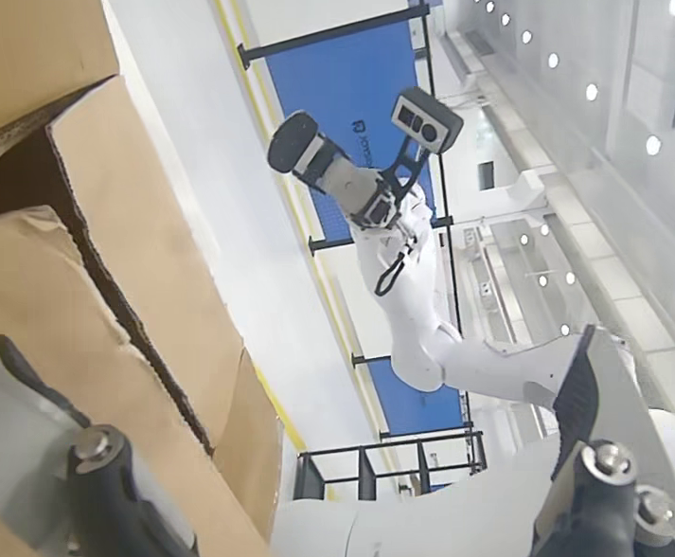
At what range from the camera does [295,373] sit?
3096mm

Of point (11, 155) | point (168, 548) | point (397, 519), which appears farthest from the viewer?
point (397, 519)

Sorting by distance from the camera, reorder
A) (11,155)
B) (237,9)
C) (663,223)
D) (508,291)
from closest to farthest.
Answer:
(11,155) → (237,9) → (663,223) → (508,291)

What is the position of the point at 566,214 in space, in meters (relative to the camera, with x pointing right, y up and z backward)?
(2.974, 0.837, -5.764)

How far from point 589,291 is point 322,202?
12.248 feet

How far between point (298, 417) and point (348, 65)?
2.218 m

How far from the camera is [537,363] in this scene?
63.1cm

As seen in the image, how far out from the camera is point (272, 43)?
275.7 cm

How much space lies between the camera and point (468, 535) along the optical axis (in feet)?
1.494

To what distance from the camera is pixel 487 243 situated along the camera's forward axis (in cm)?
608.7

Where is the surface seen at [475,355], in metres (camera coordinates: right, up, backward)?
(0.221, -0.123, -0.707)

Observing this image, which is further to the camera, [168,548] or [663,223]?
[663,223]

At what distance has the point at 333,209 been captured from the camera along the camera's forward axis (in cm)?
349.5

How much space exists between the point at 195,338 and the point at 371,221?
22.4 cm

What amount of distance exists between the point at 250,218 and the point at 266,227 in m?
0.247

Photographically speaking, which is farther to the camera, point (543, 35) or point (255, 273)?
point (543, 35)

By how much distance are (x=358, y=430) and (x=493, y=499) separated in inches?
160.45

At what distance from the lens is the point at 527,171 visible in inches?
235.80

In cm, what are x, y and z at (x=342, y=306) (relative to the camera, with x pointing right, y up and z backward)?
(4.3, -24.8, -400.3)

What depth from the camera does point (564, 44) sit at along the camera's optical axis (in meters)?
5.599

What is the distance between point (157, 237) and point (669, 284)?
18.600ft

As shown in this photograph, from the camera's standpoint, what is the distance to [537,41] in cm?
607.2
